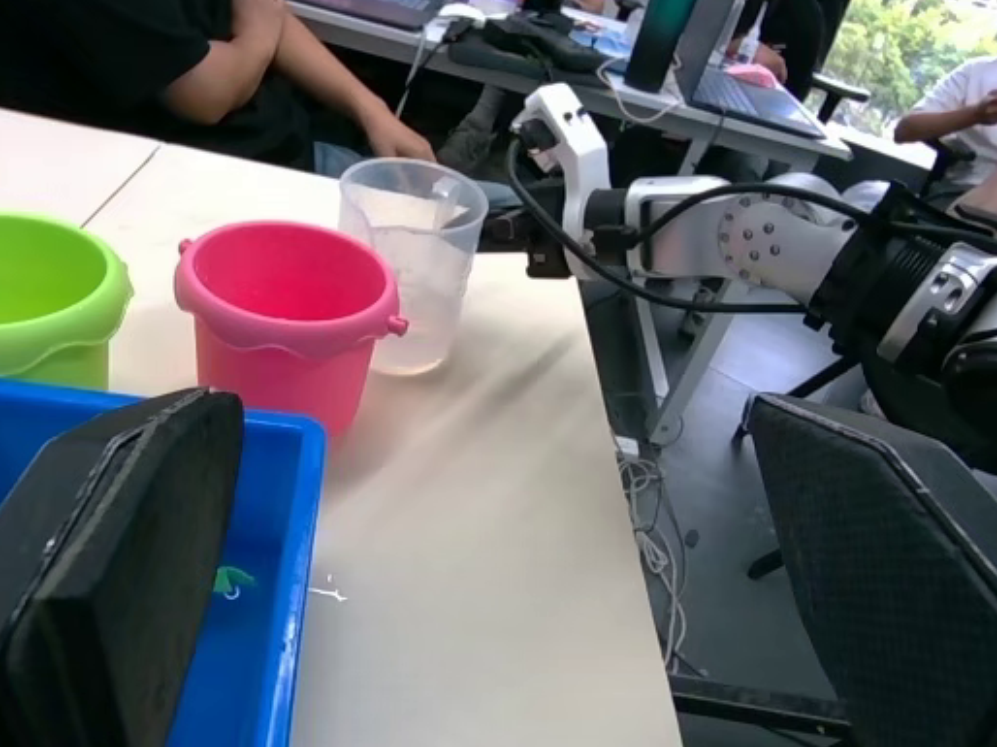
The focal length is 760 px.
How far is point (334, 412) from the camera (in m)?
0.387
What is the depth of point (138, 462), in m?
0.069
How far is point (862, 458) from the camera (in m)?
0.074
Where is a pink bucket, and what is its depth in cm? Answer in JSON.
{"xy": [291, 301], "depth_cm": 42.7}
